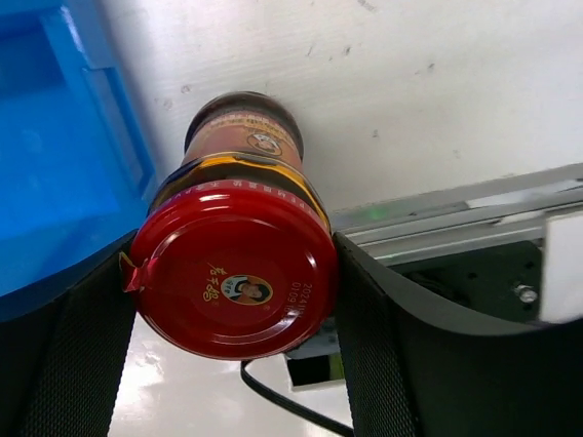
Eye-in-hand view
will need to grip the round red cap at pixel [230, 277], how wide is it
I need it in centimetres. 6.3cm
depth of the round red cap at pixel [230, 277]
I need it in centimetres. 11.9cm
